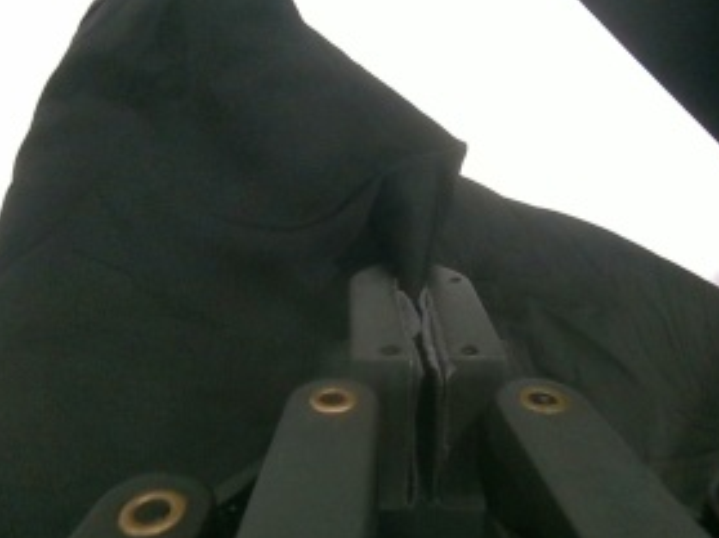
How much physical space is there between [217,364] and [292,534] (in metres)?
0.10

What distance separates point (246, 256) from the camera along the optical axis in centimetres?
16.4

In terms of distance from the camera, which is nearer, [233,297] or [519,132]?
[233,297]

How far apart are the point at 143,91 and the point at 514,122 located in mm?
199

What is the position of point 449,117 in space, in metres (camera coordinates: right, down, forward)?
(0.044, -0.074, 0.274)

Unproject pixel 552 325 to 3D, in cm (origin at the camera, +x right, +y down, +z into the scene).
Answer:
(7.5, 2.2, 21.8)

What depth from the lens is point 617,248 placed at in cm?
25.5

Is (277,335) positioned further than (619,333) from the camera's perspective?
No

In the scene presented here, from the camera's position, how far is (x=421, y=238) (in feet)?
0.39

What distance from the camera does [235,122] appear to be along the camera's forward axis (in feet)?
0.58

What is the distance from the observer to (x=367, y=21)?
283 millimetres

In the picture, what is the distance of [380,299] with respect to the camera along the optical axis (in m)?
0.10

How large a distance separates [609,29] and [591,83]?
0.11 m

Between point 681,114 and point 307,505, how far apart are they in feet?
1.56

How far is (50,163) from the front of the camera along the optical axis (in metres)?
0.14

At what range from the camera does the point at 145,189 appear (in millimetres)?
160

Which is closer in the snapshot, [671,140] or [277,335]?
[277,335]

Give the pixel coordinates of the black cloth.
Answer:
(411, 227)
